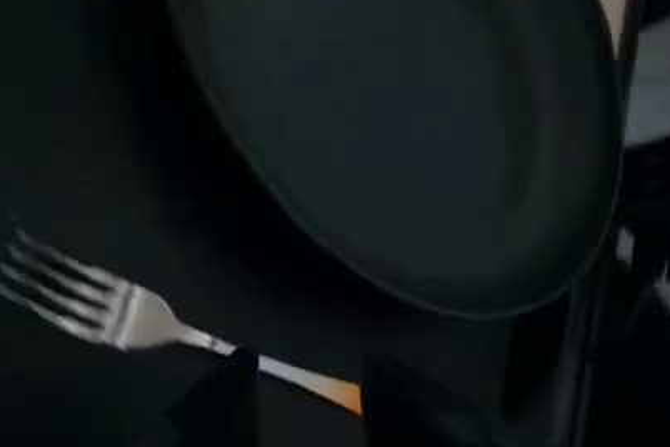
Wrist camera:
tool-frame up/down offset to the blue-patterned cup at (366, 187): No blue-patterned cup in this image
